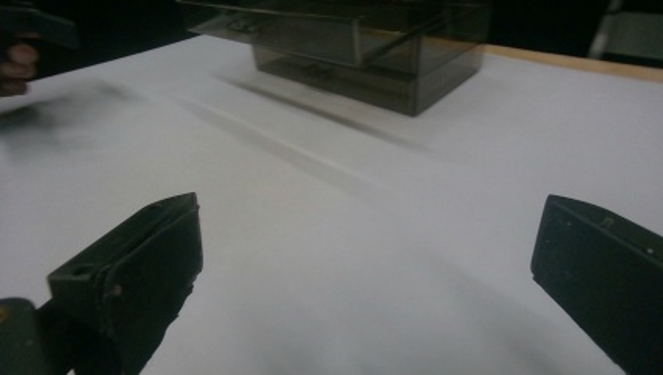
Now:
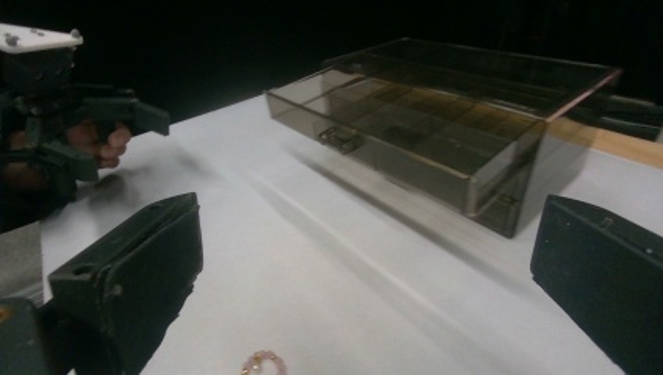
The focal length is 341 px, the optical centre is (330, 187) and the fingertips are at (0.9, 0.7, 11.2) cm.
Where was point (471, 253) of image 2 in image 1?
[379, 130]
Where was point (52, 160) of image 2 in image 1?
out of view
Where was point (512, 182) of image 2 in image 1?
[402, 50]
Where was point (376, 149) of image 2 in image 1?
[277, 25]
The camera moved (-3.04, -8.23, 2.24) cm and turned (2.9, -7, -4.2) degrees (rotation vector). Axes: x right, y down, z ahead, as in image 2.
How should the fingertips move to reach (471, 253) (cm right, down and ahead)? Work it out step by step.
Match in image 1: (379, 130)
Lens distortion: small
Without the rotation = (379, 130) rotated by (-2.9, 7, 4.2) degrees = (426, 152)
Parallax in y = 152 - 253 = -101 px
Pixels from centre = 152 - 187 = -35 px
Depth = (focal length * move down - pixels from centre * move ahead) / parallax = (341 * (-8.23) - (-35) * 2.24) / (-101) = (-2806.43 - (-78.4)) / (-101) = -2728.03 / (-101) = 27.0 cm
Right of the camera = (x - centre x) * depth / focal length = (471 - 330) * 27.0 / 341 = 11.2 cm
Down from the camera = (y - centre y) * depth / focal length = (253 - 187) * 27.0 / 341 = 5.2 cm
Offset = (right, down, depth) - fingertips = (11.2, 5.2, 27.0) - (0.9, 0.7, 11.2) = (10.3, 4.5, 15.8) cm
Between the fingers? no
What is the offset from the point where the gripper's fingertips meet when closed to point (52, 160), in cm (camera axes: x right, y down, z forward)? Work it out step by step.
Match in image 1: out of view, so can't triangulate
Depth by eye ≈ 25.8 cm
Right of the camera ≈ -21.3 cm
Down from the camera ≈ -2.1 cm
Offset = (right, down, depth) - fingertips = (-21.3, -2.1, 25.8) - (0.9, 0.7, 11.2) = (-22.2, -2.8, 14.6) cm
Between the fingers? no
